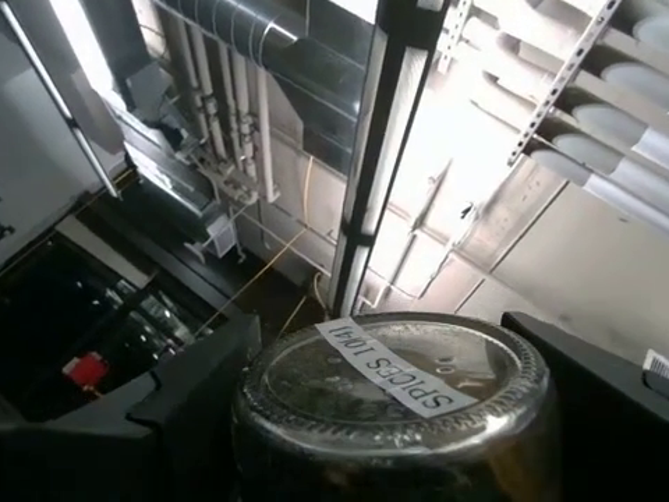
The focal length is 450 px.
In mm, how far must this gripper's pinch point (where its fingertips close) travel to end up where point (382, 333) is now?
13

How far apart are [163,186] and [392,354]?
4.910 m

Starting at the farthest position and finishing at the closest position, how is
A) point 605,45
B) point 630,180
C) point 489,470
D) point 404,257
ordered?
point 404,257, point 630,180, point 605,45, point 489,470

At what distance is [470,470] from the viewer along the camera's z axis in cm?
6.1

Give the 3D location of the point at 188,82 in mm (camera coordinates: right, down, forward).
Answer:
(-1198, -1382, 3743)

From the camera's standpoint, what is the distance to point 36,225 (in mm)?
4610

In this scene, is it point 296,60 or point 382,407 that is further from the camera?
point 296,60

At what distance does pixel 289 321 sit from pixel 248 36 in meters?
3.228

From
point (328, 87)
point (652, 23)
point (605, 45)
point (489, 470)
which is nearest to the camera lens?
point (489, 470)

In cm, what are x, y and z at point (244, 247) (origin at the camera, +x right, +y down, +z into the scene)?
(-101.6, -3.9, 514.7)

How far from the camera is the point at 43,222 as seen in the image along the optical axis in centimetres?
465.4

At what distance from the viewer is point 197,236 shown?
488.6cm

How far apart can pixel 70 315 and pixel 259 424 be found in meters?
5.444

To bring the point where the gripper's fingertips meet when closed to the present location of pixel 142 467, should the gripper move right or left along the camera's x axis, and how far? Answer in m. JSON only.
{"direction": "left", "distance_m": 0.038}

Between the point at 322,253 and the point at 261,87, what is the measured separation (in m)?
1.692

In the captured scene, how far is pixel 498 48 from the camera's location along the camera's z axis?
5.627 feet

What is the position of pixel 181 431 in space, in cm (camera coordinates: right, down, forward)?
(-2.4, 2.8, 7.0)

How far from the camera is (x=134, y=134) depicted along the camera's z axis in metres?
4.498

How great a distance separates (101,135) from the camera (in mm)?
4375

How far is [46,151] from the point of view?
4.237 metres

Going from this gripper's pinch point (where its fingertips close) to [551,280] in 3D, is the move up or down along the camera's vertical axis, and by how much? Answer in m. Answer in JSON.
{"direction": "down", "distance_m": 0.174}

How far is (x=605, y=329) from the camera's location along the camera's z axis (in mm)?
2866

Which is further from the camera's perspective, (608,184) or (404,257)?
(404,257)

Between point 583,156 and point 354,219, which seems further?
point 354,219

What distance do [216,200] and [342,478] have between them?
4.771 meters

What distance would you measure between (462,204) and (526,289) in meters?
0.779

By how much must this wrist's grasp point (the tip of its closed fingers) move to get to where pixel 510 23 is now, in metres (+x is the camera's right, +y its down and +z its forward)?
(0.604, -0.818, 1.452)
